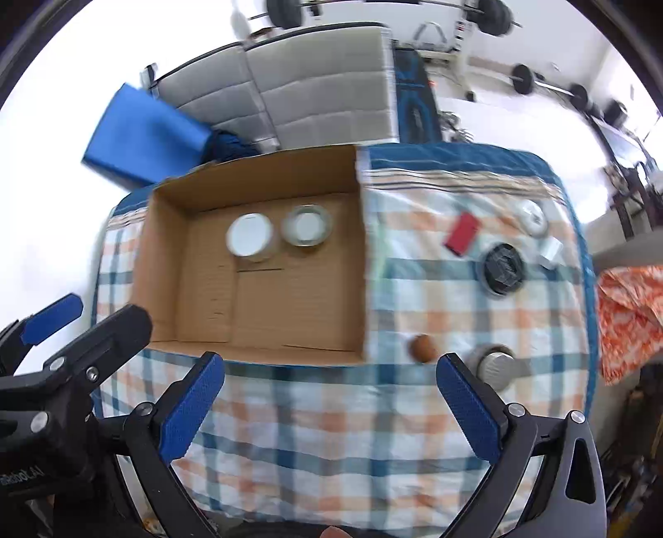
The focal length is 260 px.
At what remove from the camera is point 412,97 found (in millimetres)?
1104

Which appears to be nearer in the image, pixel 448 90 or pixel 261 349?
pixel 261 349

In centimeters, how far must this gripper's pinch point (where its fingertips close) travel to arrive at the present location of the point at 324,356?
16.0

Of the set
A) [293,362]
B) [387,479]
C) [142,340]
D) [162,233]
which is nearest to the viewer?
[142,340]

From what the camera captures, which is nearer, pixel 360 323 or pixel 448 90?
pixel 360 323

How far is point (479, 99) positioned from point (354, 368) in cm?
195.0

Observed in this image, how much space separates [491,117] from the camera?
1.18m

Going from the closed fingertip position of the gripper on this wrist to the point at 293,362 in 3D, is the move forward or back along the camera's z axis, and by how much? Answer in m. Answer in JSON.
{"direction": "forward", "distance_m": 0.114}

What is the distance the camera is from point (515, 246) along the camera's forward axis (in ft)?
1.05

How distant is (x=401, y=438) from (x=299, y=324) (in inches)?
8.66

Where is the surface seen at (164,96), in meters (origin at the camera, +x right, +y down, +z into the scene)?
(-0.595, -0.670, 0.591)

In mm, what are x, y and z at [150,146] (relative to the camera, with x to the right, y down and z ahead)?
(-573, -432, 584)

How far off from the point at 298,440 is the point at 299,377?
0.10 metres

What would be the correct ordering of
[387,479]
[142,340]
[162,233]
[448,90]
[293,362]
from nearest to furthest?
[142,340] → [293,362] → [387,479] → [162,233] → [448,90]

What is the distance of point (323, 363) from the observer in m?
0.23

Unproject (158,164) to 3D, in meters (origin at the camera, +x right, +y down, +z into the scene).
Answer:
(-0.555, -0.378, 0.628)

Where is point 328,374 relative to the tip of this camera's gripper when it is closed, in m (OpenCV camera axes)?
(-0.002, 0.091, 0.204)

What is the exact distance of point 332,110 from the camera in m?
0.66

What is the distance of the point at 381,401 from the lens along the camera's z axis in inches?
12.37

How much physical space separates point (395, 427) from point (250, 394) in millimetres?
215

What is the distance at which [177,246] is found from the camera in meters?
0.40

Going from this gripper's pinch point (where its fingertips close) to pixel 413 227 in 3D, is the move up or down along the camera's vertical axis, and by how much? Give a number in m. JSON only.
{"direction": "up", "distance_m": 0.116}

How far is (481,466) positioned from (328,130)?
0.94m

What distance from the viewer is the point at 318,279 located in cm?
36.3

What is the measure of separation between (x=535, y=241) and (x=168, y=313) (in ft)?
2.03

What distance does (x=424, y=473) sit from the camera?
27.5 cm

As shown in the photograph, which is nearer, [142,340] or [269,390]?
[142,340]
